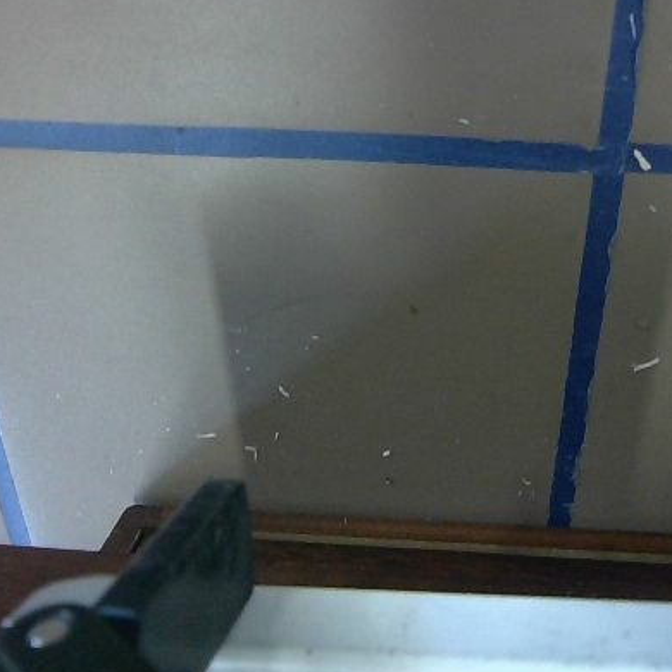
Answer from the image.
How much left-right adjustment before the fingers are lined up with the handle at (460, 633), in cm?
left by 0.3
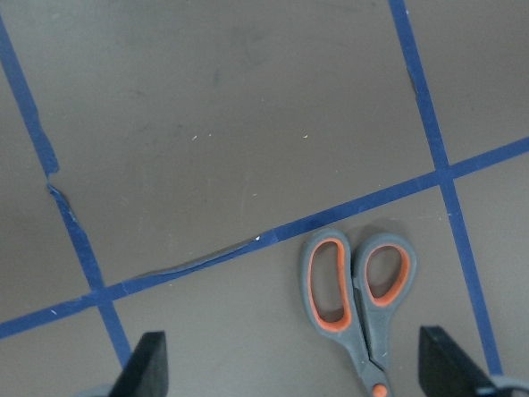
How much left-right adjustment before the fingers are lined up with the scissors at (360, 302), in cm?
right by 5.5
